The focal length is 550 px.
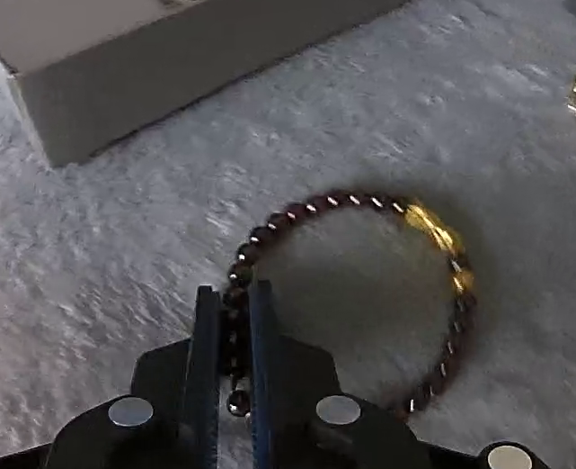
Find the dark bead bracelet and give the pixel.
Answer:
[418,294]

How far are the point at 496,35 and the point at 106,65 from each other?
140 millimetres

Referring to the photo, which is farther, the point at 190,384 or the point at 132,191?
the point at 132,191

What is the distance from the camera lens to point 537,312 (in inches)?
5.09

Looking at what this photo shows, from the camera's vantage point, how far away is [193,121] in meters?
0.155

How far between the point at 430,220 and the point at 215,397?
77mm

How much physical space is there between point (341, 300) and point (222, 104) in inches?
2.68

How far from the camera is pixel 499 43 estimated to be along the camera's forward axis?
0.182 metres

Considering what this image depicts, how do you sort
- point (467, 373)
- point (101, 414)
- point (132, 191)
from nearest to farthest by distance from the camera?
point (101, 414), point (467, 373), point (132, 191)

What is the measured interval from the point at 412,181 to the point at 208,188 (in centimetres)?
5.5

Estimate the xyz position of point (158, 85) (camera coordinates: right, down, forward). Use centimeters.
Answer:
(-3.4, -3.9, 13.9)

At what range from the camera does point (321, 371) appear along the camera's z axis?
0.304 ft

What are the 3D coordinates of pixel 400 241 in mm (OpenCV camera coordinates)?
(28, 2, 138)

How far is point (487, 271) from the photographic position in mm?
135

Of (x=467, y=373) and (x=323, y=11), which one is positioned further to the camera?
(x=323, y=11)

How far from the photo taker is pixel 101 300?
0.125 metres

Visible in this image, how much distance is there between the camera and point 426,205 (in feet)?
0.474

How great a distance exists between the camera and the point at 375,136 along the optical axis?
15.5 cm
